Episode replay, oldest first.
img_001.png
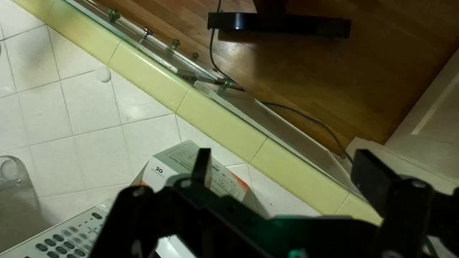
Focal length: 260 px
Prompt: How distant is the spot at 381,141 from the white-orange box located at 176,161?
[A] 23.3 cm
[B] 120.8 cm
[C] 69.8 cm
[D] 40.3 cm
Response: B

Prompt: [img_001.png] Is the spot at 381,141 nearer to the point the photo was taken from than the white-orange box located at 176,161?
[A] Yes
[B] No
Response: B

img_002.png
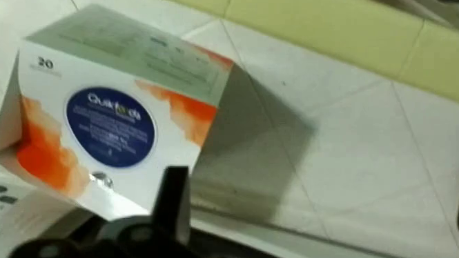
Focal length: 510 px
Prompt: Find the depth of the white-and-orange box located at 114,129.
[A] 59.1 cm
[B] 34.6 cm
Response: B

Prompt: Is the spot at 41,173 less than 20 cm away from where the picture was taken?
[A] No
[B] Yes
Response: A

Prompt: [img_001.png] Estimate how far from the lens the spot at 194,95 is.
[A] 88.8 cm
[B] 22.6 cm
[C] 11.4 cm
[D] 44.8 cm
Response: D

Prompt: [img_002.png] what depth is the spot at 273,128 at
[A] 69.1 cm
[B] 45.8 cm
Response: B

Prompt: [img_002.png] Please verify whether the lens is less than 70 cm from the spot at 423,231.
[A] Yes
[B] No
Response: A

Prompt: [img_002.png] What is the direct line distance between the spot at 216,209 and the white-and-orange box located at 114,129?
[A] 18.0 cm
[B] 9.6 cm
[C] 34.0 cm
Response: A

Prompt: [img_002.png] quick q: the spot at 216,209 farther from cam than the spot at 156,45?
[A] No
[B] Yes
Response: B

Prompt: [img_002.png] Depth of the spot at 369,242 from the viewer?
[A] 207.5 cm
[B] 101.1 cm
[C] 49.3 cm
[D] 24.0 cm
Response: C

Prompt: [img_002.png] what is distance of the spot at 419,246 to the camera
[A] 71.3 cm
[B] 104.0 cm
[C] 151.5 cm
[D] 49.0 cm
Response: D

